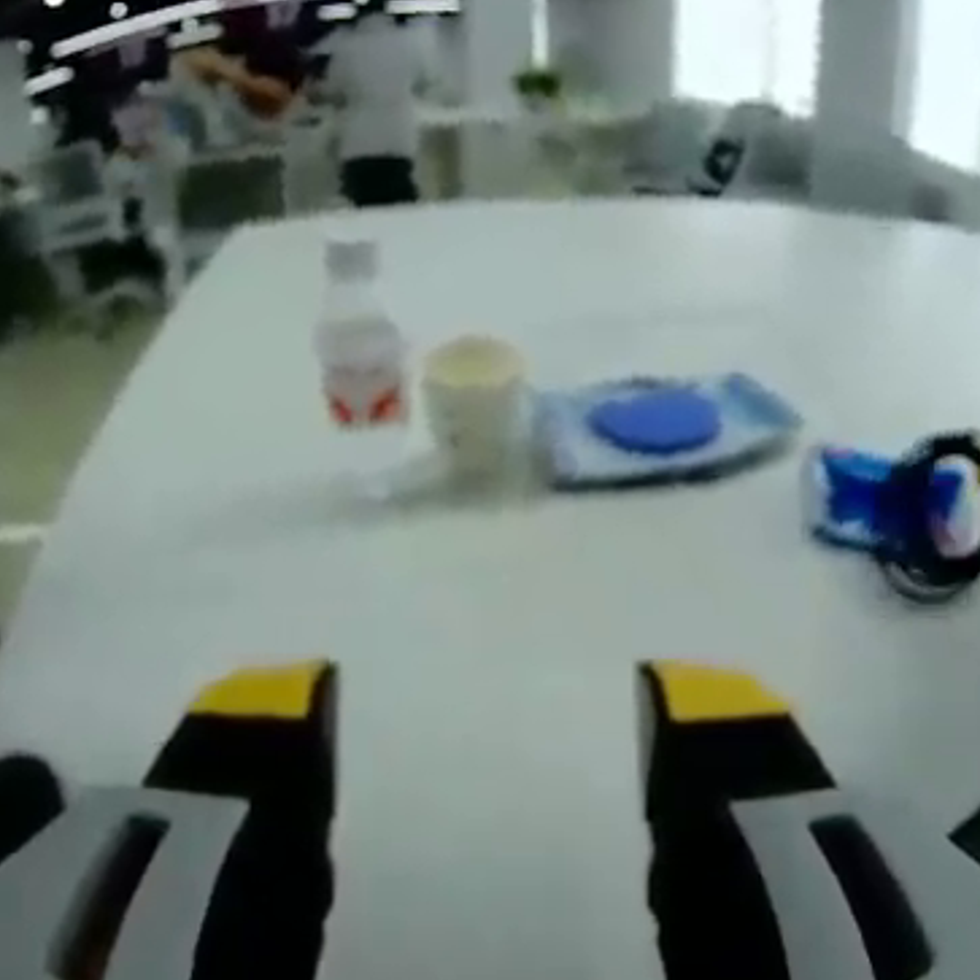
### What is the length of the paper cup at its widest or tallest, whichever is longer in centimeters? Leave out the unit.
9.5

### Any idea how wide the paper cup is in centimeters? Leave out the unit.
6.3

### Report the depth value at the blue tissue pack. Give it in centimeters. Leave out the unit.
33.6

